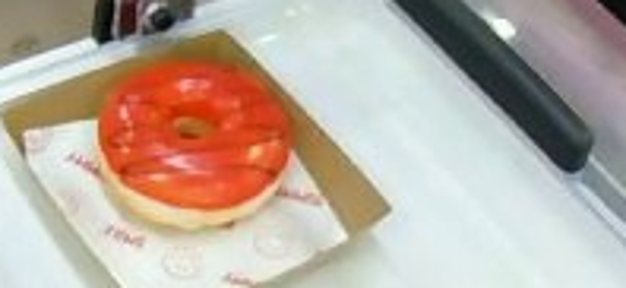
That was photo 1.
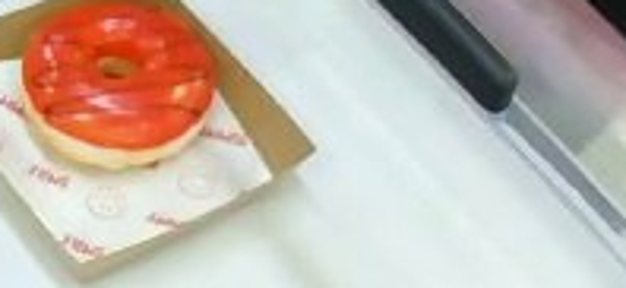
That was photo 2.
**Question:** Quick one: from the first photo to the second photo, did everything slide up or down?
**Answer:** Up

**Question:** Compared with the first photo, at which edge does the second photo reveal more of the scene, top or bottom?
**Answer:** Bottom

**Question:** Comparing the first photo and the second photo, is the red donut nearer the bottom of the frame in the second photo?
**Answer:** No

